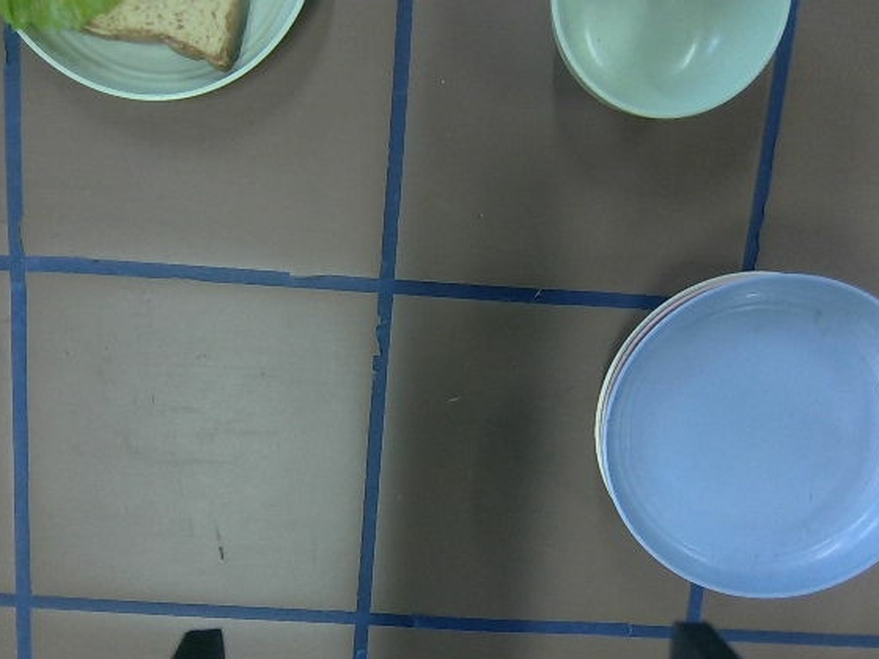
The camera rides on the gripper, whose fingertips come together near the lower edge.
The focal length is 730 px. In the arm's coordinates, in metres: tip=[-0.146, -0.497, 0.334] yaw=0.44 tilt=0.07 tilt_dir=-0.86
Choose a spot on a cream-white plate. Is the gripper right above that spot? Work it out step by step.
Cream-white plate: pixel (121, 69)
Going straight down, the gripper lands at: (394, 375)
Error right in the picture ≈ -0.168 m
Error up in the picture ≈ 0.196 m
Picture right, in the arm's axes = (cos(yaw), sin(yaw)) = (cos(0.44), sin(0.44)) = (0.905, 0.426)
Picture up, in the arm's axes = (-sin(yaw), cos(yaw)) = (-0.426, 0.905)
Move = error right · picture right + error up · picture up = -0.168 · (0.905, 0.426) + 0.196 · (-0.426, 0.905) = (-0.236, 0.106) m
Target = tip + move = (-0.146, -0.497) + (-0.236, 0.106) = (-0.382, -0.391) m
Distance to move = √((-0.236)² + 0.106²) = 0.259 m
Lined up (within 0.02 m)? 0.259 ≥ 0.02, so no
